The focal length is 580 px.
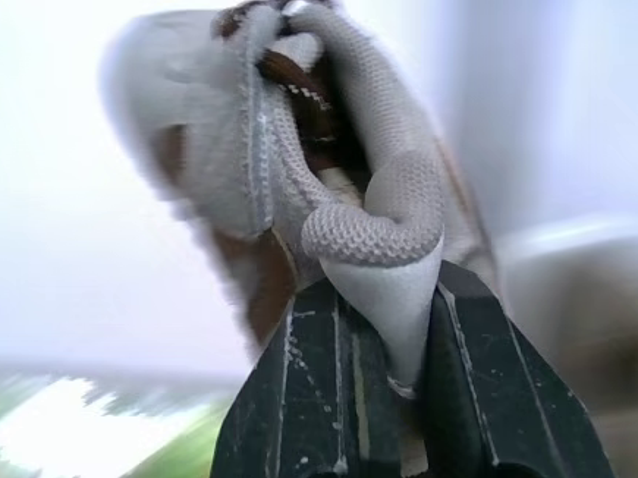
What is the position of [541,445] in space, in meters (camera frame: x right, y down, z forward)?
(0.024, 0.022, 0.060)

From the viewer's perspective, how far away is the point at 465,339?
6.9 centimetres

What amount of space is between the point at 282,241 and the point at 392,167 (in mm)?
23

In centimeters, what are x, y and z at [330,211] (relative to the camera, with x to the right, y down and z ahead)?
(0.2, -0.4, 7.6)

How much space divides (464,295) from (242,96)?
0.154ft

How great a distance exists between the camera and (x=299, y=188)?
0.297 feet

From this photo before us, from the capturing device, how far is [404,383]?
0.263 feet

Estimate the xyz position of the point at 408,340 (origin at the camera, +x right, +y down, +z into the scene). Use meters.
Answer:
(0.012, 0.013, 0.076)

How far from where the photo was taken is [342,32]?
3.96 inches

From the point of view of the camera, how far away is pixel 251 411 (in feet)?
0.21

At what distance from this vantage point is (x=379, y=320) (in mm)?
74

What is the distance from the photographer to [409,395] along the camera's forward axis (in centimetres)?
8.1

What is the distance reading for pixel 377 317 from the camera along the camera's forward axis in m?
0.07

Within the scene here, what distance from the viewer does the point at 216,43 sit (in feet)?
0.34

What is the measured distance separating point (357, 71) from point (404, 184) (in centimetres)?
2.5

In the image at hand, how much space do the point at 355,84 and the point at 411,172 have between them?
21 millimetres

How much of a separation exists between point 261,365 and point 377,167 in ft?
0.12

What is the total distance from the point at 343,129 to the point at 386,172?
0.053 ft
